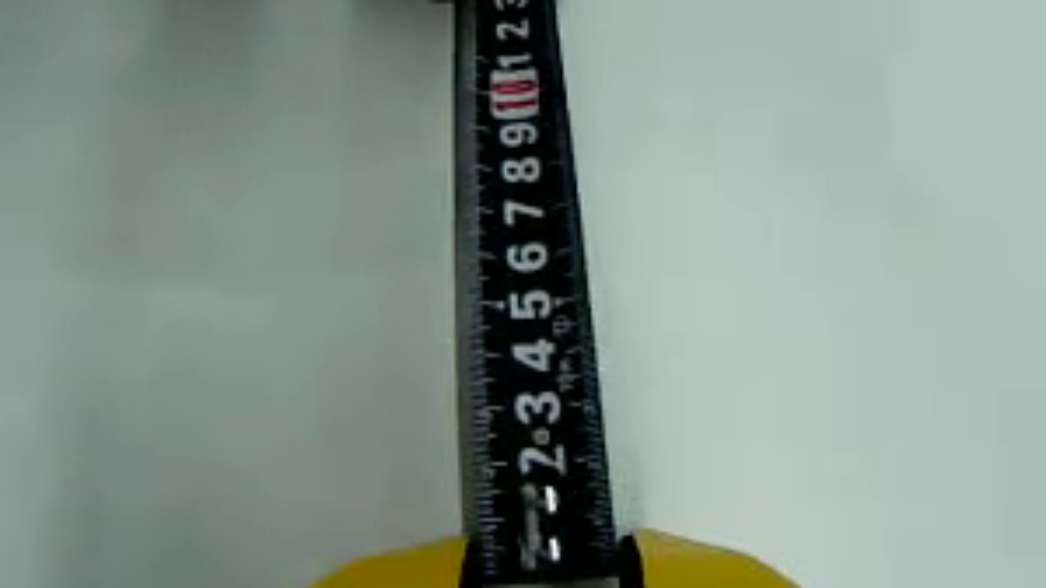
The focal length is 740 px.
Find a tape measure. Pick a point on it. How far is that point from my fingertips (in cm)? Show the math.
Where the fingertips would meet: pixel (584, 530), depth ≈ 12.5 cm
Tape measure: pixel (536, 470), depth ≈ 11.7 cm
Ahead = object depth − fingertip depth = 11.7 − 12.5 = -0.8 cm
Right of the fingertips ≈ -0.8 cm
Down from the fingertips ≈ -1.5 cm
Distance = √(ahead² + right² + down²) = √((-0.8)² + (-0.8)² + (-1.5)²) = 1.9 cm
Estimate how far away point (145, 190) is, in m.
0.160
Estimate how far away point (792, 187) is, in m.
0.164
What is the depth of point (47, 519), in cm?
12.0
